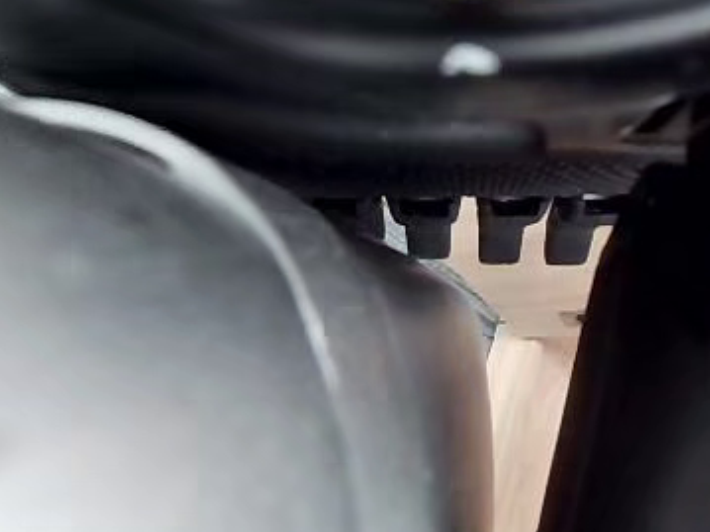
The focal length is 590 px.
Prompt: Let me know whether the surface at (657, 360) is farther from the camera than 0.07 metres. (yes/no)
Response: no

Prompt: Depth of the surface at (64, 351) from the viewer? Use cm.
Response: 4.5 centimetres

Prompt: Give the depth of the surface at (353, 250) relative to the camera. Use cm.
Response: 6.9 centimetres

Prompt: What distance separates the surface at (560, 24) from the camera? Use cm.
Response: 4.6 centimetres

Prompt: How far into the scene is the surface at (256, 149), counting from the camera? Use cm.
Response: 6.7 centimetres

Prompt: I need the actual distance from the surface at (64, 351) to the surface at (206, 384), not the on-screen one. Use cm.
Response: 1.0 centimetres

